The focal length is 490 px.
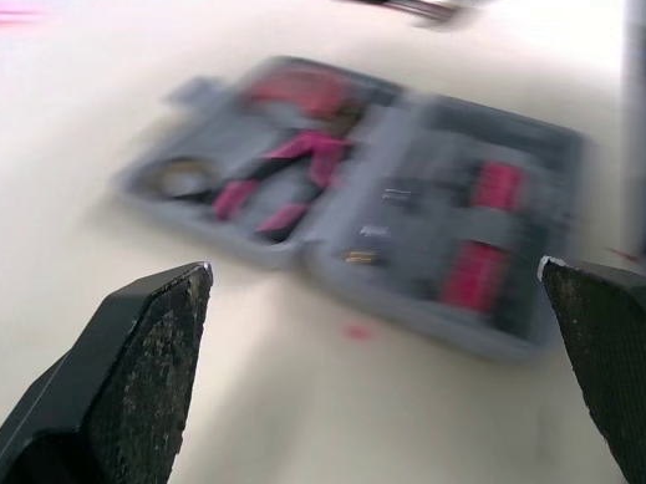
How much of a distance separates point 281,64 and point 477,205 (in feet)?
0.65

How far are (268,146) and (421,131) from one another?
0.337 ft

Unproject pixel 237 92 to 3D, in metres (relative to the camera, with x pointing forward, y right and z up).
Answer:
(0.340, -0.059, 0.103)

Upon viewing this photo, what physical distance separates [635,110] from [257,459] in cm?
38.4

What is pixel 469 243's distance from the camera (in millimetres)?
244

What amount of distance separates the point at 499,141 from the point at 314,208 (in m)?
0.15

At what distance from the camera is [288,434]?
0.602 feet

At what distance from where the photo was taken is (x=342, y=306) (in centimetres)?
22.2

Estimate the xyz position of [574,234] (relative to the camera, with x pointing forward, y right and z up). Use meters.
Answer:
(0.262, 0.137, 0.004)

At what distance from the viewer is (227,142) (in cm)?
29.8

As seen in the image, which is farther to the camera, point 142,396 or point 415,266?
point 415,266

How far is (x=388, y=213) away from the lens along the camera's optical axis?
26.0 centimetres

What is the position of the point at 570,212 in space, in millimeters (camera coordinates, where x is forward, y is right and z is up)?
(266, 137, 16)

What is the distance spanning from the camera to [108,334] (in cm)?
6.7

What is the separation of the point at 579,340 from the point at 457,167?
8.64 inches

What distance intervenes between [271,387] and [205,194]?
0.11 m

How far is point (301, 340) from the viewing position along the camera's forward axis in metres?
0.21

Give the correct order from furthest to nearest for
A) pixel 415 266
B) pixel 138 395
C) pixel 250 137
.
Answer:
pixel 250 137 → pixel 415 266 → pixel 138 395

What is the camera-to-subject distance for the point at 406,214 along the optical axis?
0.866ft

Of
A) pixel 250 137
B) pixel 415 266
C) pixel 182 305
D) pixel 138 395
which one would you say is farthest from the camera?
pixel 250 137

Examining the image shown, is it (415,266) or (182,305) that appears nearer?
(182,305)

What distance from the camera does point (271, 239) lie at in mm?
243
